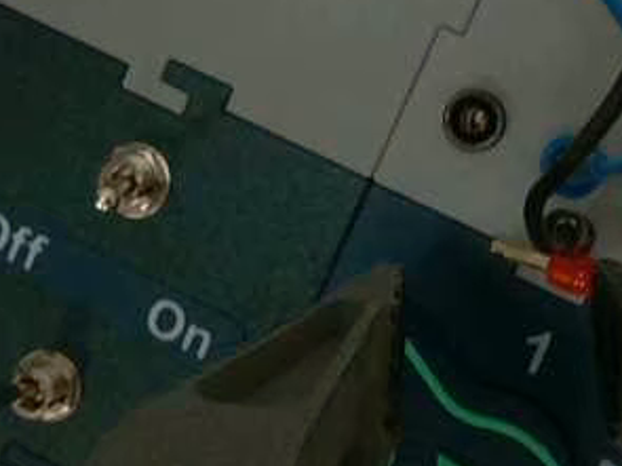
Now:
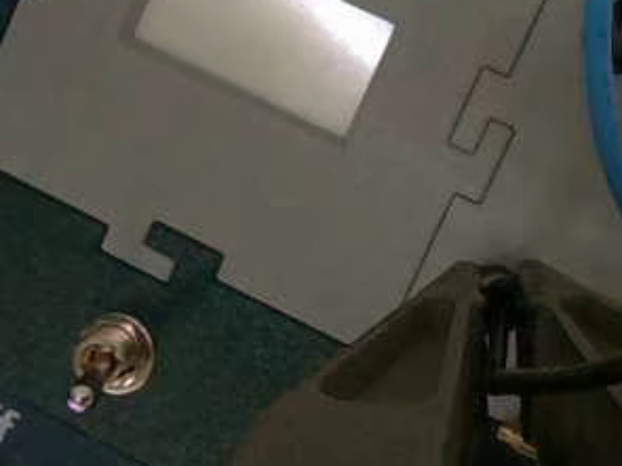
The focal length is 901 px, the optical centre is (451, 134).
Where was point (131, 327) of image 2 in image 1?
[149, 156]
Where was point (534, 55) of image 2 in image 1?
out of view
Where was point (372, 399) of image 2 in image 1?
on the gripper
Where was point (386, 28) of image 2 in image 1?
out of view
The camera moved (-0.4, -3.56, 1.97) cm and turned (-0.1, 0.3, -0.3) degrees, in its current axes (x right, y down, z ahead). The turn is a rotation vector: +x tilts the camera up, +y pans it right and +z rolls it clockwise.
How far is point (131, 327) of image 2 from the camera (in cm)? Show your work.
In image 1: (149, 156)
Lens distortion: small
With the camera's turn undone = (149, 156) rotated by (0.1, -0.3, 0.3) degrees = (144, 153)
Parallax in y = 153 - 327 = -174 px
Pixels from centre = 153 - 134 = 19 px
Depth = (focal length * move down - pixels from centre * move ahead) / parallax = (901 * (-3.56) - 19 * 1.97) / (-174) = (-3207.56 - 37.43) / (-174) = -3244.99 / (-174) = 18.6 cm
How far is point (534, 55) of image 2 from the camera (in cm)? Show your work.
In image 1: out of view, so can't triangulate
Depth by eye ≈ 17.5 cm
